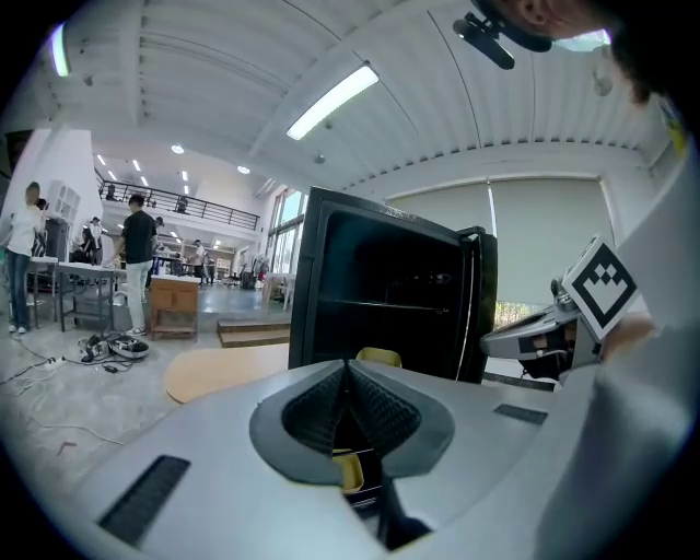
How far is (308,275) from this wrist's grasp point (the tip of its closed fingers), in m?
0.15

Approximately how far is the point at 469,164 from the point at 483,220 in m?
0.82

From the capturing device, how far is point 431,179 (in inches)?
82.41

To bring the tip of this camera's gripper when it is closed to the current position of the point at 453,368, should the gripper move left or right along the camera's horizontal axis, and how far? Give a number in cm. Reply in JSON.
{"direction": "right", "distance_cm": 23.1}

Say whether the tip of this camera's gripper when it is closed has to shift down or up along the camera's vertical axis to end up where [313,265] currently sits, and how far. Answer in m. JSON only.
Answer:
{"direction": "up", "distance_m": 0.075}

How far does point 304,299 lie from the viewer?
0.23 meters

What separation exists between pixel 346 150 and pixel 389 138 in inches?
26.71

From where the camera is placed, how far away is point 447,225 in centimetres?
206.7

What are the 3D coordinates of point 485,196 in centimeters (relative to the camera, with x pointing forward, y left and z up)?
(173.7, -186.0, 115.8)

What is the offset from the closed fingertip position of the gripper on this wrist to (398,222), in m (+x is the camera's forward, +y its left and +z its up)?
(0.161, -0.078, 0.154)

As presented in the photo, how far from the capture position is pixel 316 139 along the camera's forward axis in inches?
75.13

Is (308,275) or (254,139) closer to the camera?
(308,275)

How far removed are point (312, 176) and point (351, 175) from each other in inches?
29.90

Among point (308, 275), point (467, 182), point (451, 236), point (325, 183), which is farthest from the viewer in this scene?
point (325, 183)

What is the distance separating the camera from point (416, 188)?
225.6 cm

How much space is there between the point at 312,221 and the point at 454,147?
2.74 metres

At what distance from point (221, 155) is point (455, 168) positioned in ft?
11.47

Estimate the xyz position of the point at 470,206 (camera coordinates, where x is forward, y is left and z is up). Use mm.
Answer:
(1868, -1682, 1033)

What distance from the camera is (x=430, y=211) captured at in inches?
88.41

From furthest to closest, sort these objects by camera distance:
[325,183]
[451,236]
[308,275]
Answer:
[325,183], [451,236], [308,275]

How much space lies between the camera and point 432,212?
222.2cm

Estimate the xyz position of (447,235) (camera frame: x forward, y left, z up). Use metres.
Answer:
(0.307, -0.205, 0.094)

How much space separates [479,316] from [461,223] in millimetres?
2259

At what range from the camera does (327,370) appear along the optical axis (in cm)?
9.4

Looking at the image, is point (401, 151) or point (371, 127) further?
point (401, 151)

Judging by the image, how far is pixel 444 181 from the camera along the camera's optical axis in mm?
1970
